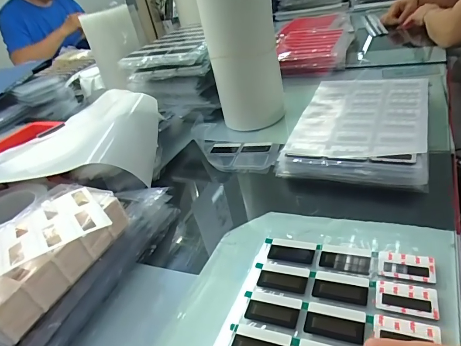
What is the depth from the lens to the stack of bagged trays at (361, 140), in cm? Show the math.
Opposite edges: (276, 160), (428, 159)
Actual span across the view ≈ 26.0 cm
Apparent span = √((428 - 276)² + (160 - 159)²) = 152 px
Focal length ≈ 350 px
Distance = focal length × actual span / apparent span = 350 × 26.0 / 152 = 59.9 cm
